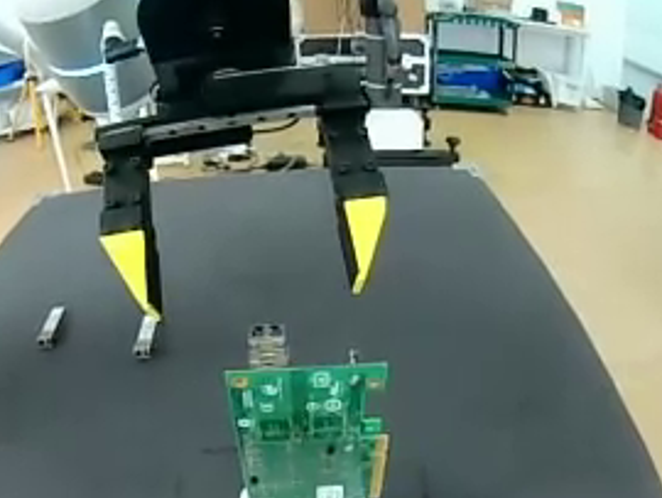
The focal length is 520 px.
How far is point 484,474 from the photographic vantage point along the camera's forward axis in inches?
12.44

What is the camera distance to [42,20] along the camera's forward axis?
31.2cm

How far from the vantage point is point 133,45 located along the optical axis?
275 mm

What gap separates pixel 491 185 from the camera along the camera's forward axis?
258.2 centimetres

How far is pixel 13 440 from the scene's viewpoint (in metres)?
0.331

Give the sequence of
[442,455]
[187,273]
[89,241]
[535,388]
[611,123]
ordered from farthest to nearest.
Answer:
1. [611,123]
2. [89,241]
3. [187,273]
4. [535,388]
5. [442,455]

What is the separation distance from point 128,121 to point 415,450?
0.275 meters

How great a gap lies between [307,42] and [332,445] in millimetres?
3586

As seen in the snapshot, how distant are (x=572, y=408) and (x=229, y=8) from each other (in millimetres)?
361

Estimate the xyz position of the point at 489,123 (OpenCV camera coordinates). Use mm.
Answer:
(1120, -909, 3489)

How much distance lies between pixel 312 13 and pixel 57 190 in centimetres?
207.2

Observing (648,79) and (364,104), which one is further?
(648,79)

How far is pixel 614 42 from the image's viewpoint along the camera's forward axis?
13.653ft

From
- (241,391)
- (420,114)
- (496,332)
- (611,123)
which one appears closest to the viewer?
(241,391)

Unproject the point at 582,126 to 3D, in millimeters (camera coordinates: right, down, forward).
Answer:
(1956, -1016, 3635)

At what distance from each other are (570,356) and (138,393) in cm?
37.0

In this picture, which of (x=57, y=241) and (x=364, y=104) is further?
(x=57, y=241)

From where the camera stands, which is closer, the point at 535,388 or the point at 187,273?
the point at 535,388

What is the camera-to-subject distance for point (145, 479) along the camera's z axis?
31.0 centimetres

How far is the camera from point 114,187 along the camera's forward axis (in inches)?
9.05

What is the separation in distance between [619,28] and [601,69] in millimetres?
482

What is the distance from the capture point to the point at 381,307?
1.561 ft

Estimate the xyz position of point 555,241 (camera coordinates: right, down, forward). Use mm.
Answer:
(978, -63, 2117)
